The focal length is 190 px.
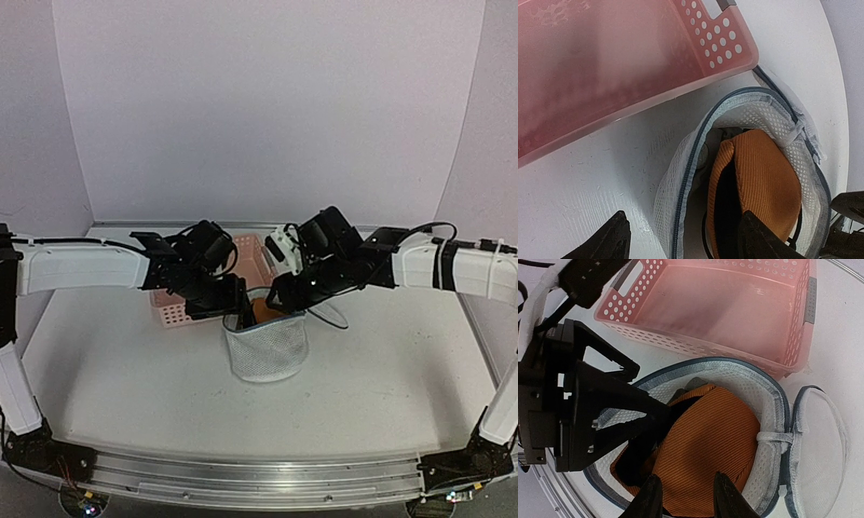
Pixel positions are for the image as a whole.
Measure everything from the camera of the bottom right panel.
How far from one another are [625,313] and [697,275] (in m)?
0.155

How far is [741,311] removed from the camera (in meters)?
0.274

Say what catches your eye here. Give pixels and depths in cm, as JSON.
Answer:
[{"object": "lid", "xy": [818, 443], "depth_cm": 14.0}, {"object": "bra", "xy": [712, 437], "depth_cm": 13.7}]

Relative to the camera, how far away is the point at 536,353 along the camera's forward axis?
0.245ft

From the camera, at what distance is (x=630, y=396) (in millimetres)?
99

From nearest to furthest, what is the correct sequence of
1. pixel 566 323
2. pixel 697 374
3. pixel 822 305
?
pixel 566 323 → pixel 697 374 → pixel 822 305

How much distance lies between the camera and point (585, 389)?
74 millimetres

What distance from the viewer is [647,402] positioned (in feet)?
0.372

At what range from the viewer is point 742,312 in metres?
0.273

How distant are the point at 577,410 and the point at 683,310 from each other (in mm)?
271

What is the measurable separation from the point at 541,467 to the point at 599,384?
1.365 ft

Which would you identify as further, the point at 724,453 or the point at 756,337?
the point at 756,337

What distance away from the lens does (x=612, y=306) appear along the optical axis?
0.265 metres

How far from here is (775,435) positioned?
0.132m

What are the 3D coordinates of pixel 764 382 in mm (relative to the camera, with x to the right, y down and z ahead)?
(67, -5, 153)

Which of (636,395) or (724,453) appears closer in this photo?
(636,395)

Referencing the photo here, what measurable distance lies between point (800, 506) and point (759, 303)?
0.287 meters

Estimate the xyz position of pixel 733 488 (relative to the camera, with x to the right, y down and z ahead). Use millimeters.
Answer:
(21, 46, 76)
